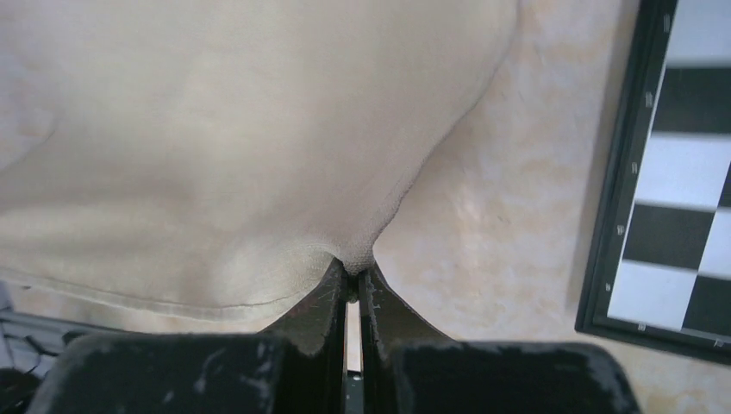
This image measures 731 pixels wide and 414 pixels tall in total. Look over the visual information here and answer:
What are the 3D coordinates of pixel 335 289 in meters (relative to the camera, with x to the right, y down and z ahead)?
(-0.008, 0.022, 0.103)

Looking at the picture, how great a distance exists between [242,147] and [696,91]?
30.7 cm

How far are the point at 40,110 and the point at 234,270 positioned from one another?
347 mm

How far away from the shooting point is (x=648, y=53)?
18.6cm

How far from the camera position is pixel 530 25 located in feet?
0.724

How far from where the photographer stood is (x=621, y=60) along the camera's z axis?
207mm

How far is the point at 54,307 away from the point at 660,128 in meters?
0.736

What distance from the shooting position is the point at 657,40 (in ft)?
0.601

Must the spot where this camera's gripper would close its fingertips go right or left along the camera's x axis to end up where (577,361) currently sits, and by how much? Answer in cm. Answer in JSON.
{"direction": "right", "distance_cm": 2.2}

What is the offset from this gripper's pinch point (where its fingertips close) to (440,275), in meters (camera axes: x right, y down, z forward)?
(0.060, 0.029, 0.133)

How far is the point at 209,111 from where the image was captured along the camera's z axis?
1.085 ft

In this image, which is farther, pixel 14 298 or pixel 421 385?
pixel 14 298

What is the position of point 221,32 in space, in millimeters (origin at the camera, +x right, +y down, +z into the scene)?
(-120, -147, 306)

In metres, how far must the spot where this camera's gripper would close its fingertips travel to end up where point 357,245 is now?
0.016

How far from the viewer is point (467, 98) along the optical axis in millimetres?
243

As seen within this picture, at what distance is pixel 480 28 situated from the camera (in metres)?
0.230

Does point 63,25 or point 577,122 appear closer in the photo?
point 577,122

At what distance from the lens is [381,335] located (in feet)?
0.238

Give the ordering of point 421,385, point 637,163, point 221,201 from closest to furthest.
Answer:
point 421,385 < point 637,163 < point 221,201

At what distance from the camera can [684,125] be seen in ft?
0.610

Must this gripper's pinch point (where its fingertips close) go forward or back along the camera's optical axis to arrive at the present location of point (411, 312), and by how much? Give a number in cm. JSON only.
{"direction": "back", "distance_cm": 6.1}

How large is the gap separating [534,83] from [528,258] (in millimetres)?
114

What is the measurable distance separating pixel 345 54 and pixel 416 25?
0.180ft

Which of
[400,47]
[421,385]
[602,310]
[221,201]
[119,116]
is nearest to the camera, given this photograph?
[421,385]

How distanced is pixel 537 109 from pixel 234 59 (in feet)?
0.775

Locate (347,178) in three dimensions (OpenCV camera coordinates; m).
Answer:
(-0.014, -0.025, 0.293)

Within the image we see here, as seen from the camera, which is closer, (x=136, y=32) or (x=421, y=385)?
(x=421, y=385)
